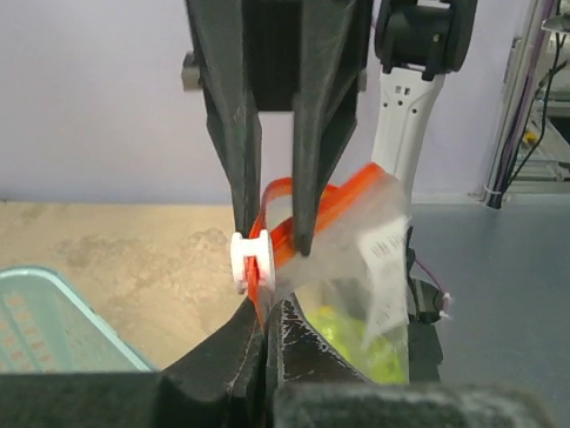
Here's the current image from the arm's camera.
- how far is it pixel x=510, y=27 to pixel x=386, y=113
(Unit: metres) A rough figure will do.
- That's roughly 0.37 metres.
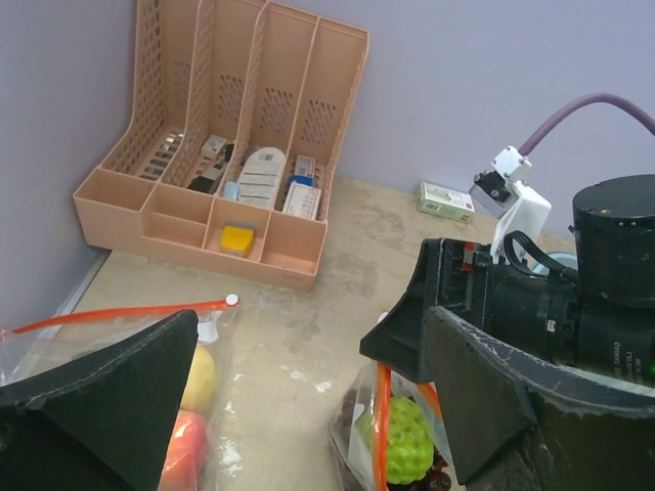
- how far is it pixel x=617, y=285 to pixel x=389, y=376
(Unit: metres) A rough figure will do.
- That's roughly 0.17 metres.
